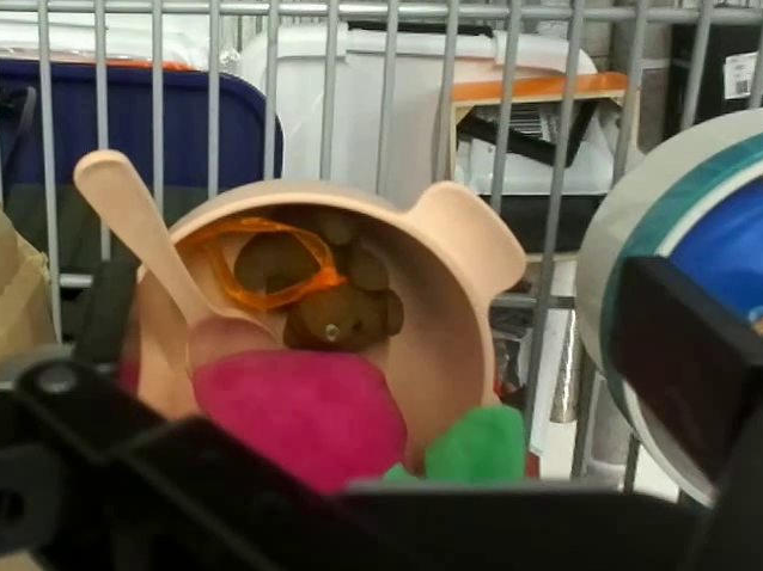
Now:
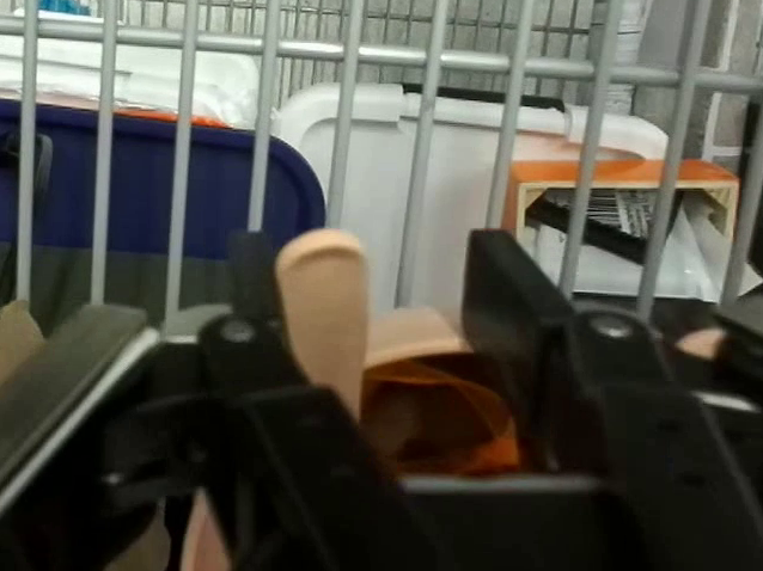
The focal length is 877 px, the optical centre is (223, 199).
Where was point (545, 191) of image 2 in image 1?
[473, 108]
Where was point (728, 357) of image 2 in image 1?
on the gripper
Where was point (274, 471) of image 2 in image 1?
on the gripper
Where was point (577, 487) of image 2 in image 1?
on the gripper
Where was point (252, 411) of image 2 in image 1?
on the gripper
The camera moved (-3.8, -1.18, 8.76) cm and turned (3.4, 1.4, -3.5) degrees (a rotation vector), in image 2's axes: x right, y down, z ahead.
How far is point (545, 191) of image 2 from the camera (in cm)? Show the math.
Same point in image 1: (473, 108)
Lens distortion: small
Without the rotation = (473, 108) rotated by (-3.4, -1.4, 3.5) degrees = (453, 175)
Shift in x = 453 - 545 = -92 px
Pixels from centre = 453 - 223 = 230 px
Depth = (focal length * move right - pixels from centre * move ahead) / shift = (877 * (-3.8) - 230 * 8.76) / (-92) = (-3332.6 - 2014.8) / (-92) = -5347.4 / (-92) = 58.1 cm
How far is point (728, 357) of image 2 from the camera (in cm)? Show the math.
Same point in image 1: it moves with the camera, so can't triangulate
Depth: about 11.9 cm
